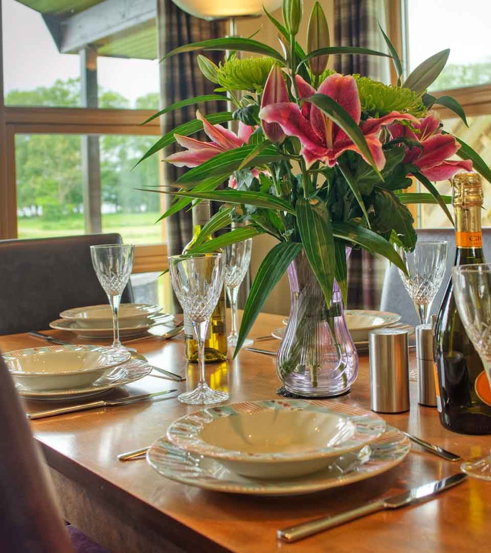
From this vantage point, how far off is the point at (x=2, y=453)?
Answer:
About 94.1 centimeters from the camera.
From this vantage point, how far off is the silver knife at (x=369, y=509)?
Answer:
About 109.2 centimeters from the camera.
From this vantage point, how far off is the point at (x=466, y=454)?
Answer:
About 125.2 centimeters from the camera.
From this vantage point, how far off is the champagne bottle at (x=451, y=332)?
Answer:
About 136.8 centimeters from the camera.
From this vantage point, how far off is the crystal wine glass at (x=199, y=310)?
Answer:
About 148.6 centimeters from the camera.
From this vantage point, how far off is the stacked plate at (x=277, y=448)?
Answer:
About 124.0 centimeters from the camera.
